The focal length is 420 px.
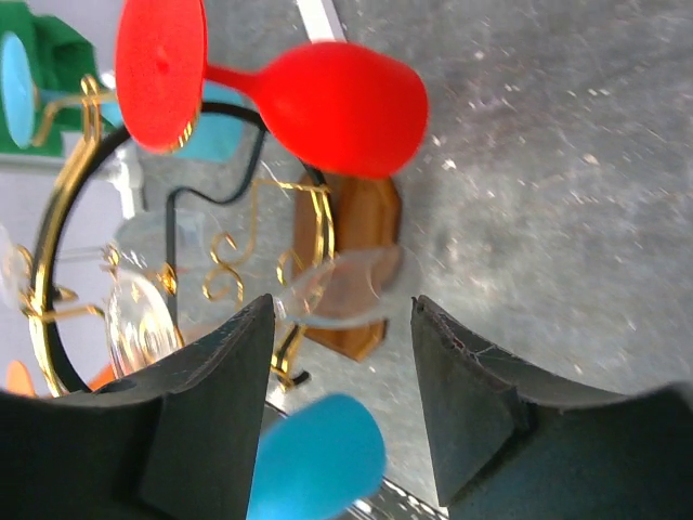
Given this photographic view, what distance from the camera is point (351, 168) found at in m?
0.267

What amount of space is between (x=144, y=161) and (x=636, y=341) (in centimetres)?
73.8

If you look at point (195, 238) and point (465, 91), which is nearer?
point (465, 91)

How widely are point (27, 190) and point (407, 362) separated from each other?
2.187ft

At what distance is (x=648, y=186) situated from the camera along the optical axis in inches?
11.17

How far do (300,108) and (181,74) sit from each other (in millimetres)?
73

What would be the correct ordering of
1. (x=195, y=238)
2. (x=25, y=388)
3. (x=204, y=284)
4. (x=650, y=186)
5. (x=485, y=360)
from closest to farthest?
(x=485, y=360) → (x=650, y=186) → (x=25, y=388) → (x=204, y=284) → (x=195, y=238)

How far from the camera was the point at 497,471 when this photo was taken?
0.068 m

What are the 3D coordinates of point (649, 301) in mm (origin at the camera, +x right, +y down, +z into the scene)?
(212, 28, 293)

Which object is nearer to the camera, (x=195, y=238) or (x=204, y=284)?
(x=204, y=284)

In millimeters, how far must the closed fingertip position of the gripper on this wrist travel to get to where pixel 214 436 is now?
71

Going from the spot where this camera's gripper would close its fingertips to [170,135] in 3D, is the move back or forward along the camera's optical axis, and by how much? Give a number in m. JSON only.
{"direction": "forward", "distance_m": 0.022}

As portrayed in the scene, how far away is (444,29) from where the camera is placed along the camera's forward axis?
35.7 centimetres

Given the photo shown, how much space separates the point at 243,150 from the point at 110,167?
32.2cm

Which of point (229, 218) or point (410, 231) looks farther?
point (229, 218)

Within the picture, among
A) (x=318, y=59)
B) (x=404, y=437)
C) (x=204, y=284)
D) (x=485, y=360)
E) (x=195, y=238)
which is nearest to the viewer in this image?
(x=485, y=360)

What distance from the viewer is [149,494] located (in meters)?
0.063

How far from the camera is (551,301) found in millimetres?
335

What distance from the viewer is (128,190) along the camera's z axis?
0.734 metres

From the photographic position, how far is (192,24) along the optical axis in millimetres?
154

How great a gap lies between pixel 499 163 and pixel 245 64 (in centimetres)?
35.0

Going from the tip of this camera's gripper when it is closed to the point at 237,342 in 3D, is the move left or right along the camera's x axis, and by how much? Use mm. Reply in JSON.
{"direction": "left", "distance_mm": 24}

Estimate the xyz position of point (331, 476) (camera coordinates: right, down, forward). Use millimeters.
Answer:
(-10, 148, 290)

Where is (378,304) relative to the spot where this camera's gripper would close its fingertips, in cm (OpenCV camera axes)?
(2.5, 1.5, 15.7)

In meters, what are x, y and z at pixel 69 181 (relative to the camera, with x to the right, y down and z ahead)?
(-0.159, -0.046, 0.241)

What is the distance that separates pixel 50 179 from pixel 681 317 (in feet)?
2.789

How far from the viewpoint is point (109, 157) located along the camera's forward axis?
25.5cm
